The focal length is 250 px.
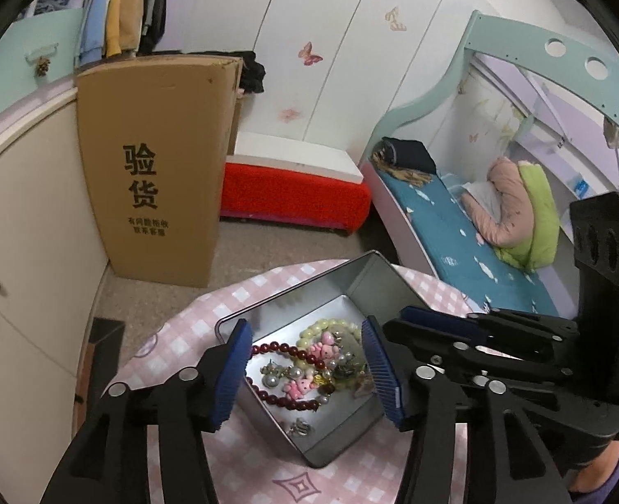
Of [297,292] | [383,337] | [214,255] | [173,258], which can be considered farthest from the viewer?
[214,255]

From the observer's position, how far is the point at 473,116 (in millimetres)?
1279

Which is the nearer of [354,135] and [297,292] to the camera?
[297,292]

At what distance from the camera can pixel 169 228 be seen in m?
0.754

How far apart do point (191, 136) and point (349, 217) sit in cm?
94.8

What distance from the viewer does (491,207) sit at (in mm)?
1196

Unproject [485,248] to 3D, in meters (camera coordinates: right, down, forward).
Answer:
(0.954, -0.031, 1.136)

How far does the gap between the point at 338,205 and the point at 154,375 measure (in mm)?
1199

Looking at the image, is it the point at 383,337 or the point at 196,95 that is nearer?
the point at 383,337

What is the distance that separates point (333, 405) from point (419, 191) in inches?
51.91

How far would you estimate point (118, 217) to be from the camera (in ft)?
2.193

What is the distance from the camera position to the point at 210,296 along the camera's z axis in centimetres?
20.7

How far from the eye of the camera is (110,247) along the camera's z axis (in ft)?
2.462

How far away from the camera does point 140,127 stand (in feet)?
1.594

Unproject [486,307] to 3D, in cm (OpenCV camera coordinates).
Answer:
(68.7, 20.4, 79.4)

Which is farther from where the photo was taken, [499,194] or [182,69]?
[499,194]

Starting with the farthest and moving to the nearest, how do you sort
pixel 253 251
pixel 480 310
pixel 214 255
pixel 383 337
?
1. pixel 253 251
2. pixel 214 255
3. pixel 480 310
4. pixel 383 337

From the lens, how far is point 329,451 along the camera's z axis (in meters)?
0.104

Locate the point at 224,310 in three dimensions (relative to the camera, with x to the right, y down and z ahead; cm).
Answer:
(-7.2, 4.9, 20.2)

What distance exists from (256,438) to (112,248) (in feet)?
3.139

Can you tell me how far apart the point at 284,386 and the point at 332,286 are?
0.290 feet

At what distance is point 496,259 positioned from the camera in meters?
1.111

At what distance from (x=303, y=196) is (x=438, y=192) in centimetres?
83.1
